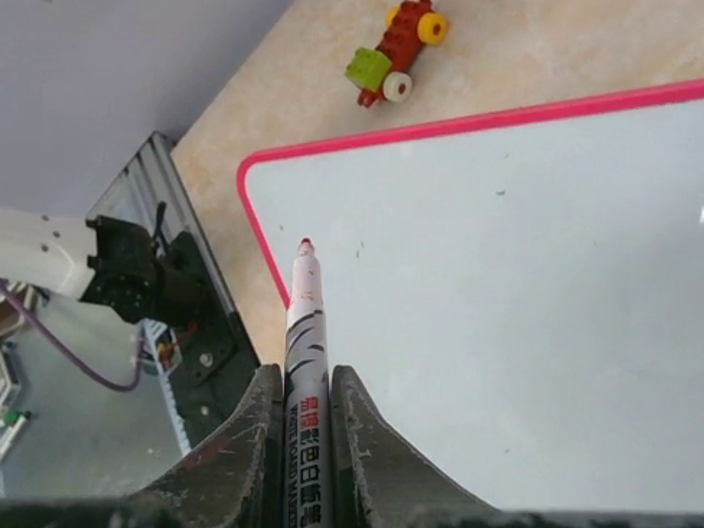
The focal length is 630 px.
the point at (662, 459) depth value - 11.3 inches
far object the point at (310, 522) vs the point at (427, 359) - the point at (427, 359)
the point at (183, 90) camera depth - 34.1 inches
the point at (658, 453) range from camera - 11.3 inches
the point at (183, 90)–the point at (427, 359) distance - 25.7 inches
